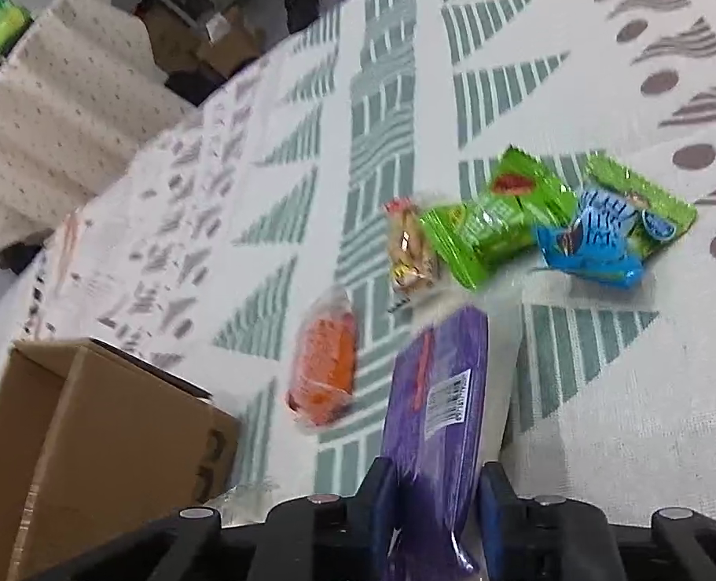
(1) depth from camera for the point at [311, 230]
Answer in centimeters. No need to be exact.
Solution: 35 centimeters.
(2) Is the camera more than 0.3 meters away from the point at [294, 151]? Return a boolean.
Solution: True
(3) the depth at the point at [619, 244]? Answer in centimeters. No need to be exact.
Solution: 18 centimeters.
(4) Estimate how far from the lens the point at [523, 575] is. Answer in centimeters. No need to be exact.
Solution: 9 centimeters.
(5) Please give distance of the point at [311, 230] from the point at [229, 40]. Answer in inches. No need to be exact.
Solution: 72 inches.
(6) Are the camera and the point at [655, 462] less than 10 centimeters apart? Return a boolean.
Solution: False
